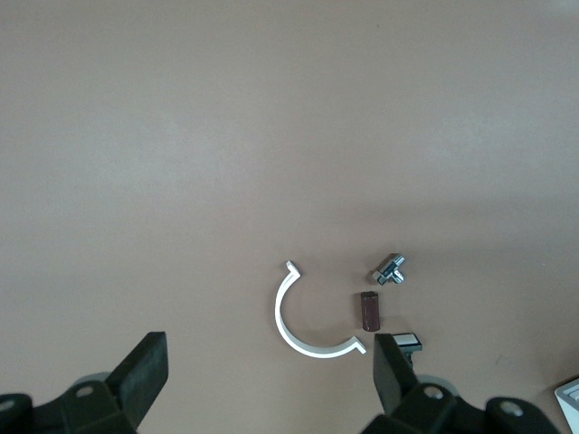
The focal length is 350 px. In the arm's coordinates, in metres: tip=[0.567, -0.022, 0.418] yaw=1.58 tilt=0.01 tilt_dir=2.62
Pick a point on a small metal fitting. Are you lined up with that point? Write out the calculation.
Small metal fitting: pixel (386, 273)
Spot straight below the gripper: (284, 239)
Gap right in the image ≈ 0.164 m
Gap up in the image ≈ -0.059 m
Image right, in the arm's axes = (cos(yaw), sin(yaw)) = (cos(1.58), sin(1.58)) = (-0.009, 1.000)
Image up, in the arm's axes = (-sin(yaw), cos(yaw)) = (-1.000, -0.009)
Move = gap right × image right + gap up × image up = 0.164 × (-0.009, 1.000) + (-0.059) × (-1.000, -0.009) = (0.058, 0.165) m
New position = tip + move = (0.567, -0.022) + (0.058, 0.165) = (0.625, 0.143) m
Length of the move = √(0.058² + 0.165²) = 0.175 m
Lined up (within 0.02 m)? 0.175 ≥ 0.02, so no
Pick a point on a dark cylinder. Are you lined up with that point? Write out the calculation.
Dark cylinder: pixel (371, 309)
Spot straight below the gripper: (284, 239)
Gap right in the image ≈ 0.139 m
Gap up in the image ≈ -0.118 m
Image right, in the arm's axes = (cos(yaw), sin(yaw)) = (cos(1.58), sin(1.58)) = (-0.009, 1.000)
Image up, in the arm's axes = (-sin(yaw), cos(yaw)) = (-1.000, -0.009)
Move = gap right × image right + gap up × image up = 0.139 × (-0.009, 1.000) + (-0.118) × (-1.000, -0.009) = (0.117, 0.140) m
New position = tip + move = (0.567, -0.022) + (0.117, 0.140) = (0.684, 0.118) m
Length of the move = √(0.117² + 0.140²) = 0.182 m
Lined up (within 0.02 m)? 0.182 ≥ 0.02, so no
